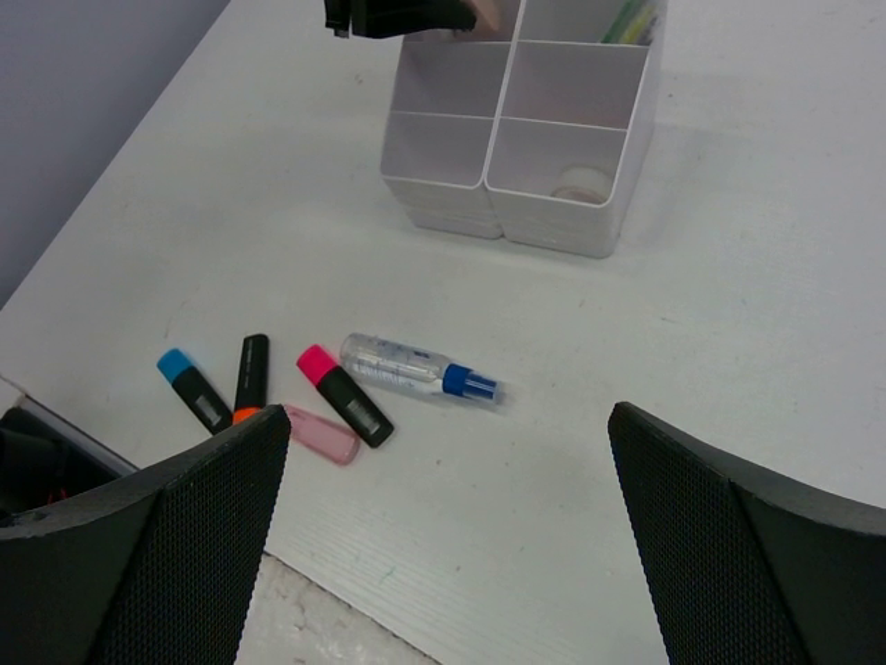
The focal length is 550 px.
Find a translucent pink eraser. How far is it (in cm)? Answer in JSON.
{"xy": [330, 439], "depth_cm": 42.0}
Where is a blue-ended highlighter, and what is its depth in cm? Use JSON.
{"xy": [186, 380], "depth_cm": 48.3}
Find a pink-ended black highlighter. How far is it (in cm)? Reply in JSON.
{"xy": [319, 366], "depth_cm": 44.5}
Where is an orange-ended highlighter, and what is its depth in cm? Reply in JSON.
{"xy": [256, 347], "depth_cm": 48.0}
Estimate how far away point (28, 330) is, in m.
0.604
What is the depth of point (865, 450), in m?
0.322
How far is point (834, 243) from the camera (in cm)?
37.7
